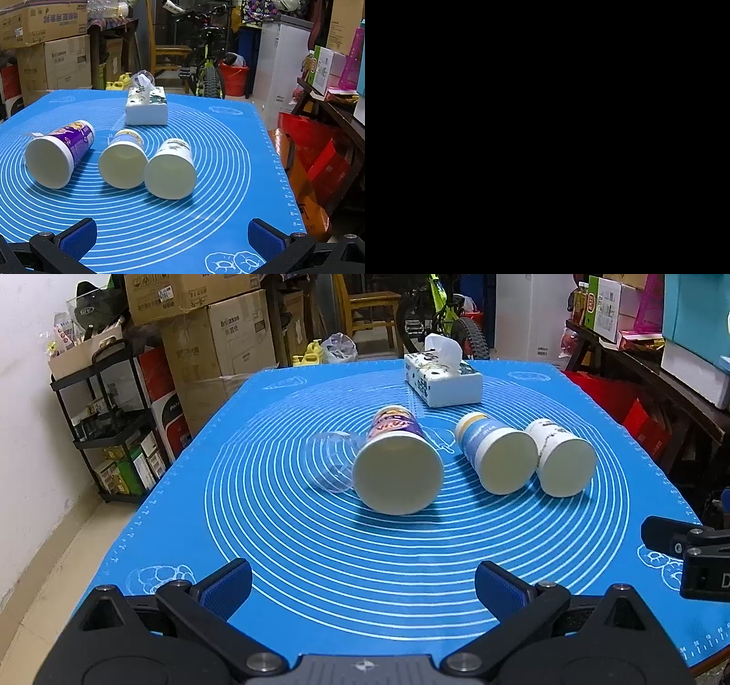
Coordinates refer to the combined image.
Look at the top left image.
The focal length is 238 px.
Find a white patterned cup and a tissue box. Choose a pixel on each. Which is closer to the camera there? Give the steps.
White patterned cup: at (172, 169), depth ≈ 29.8 cm
Tissue box: at (147, 107), depth ≈ 48.7 cm
Comparison: 29.8 < 48.7
Closer to the camera: white patterned cup
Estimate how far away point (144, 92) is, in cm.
51.9
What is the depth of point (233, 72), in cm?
207.0
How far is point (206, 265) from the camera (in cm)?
23.5
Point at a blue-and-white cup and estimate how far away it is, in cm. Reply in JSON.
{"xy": [124, 162], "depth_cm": 31.3}
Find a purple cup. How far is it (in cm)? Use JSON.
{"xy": [58, 155], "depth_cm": 29.3}
